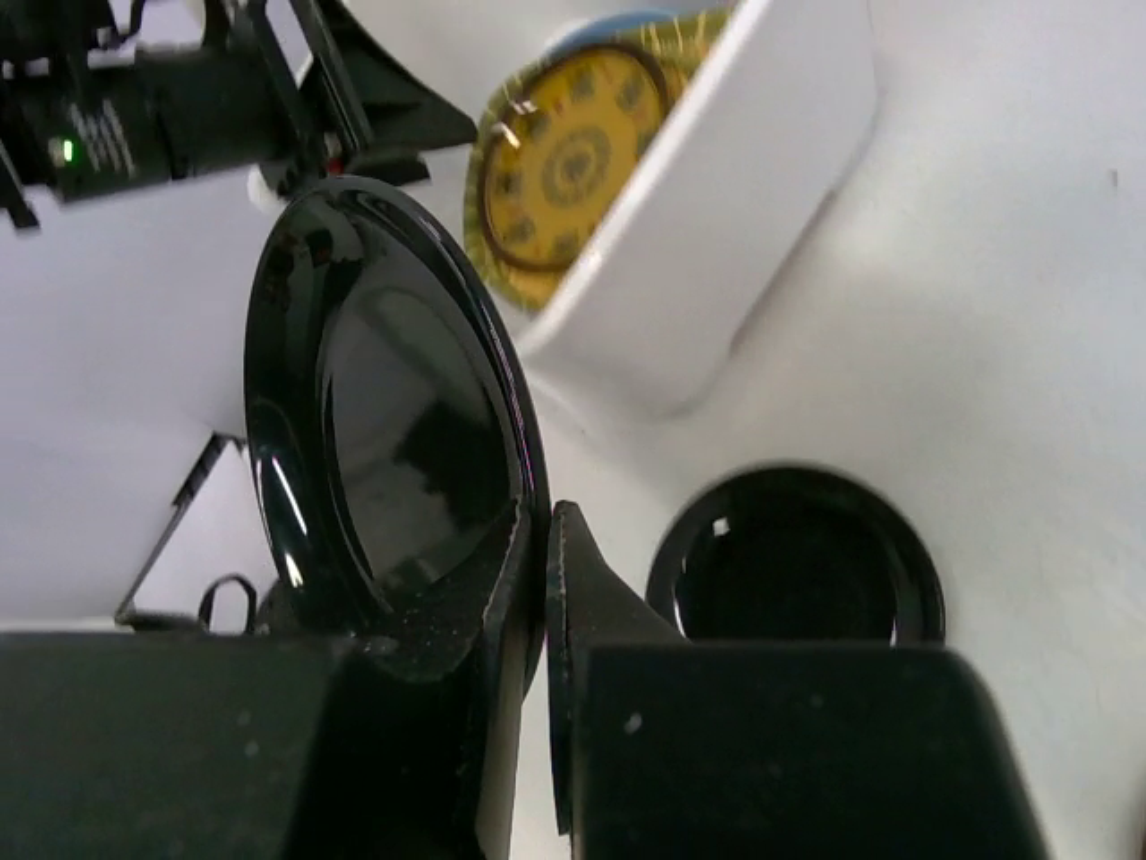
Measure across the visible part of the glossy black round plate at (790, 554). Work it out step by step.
True size ~ 13.6 cm
Opposite edges: (659, 550), (929, 557)
Apparent size = sqrt((929 - 659)**2 + (557 - 550)**2) = 270 px
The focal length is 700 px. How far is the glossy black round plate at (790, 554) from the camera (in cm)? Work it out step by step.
Distance = focal length * true size / apparent size = 700 * 13.6 / 270 = 35.3 cm
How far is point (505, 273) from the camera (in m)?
0.452
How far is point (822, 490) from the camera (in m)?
0.352
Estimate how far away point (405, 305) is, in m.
0.180
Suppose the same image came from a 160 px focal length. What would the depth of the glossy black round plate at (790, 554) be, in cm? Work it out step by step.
Distance = focal length * true size / apparent size = 160 * 13.6 / 270 = 8.1 cm
